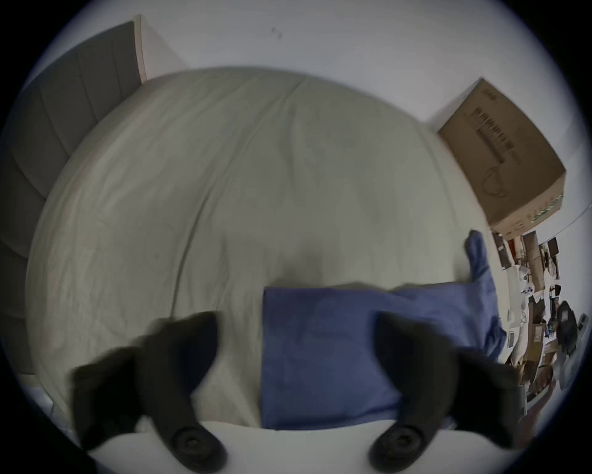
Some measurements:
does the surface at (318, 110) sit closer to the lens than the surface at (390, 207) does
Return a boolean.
false
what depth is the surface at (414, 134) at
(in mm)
538 mm
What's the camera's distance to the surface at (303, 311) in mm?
203 mm
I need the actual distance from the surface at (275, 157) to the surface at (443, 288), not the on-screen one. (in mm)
409 mm
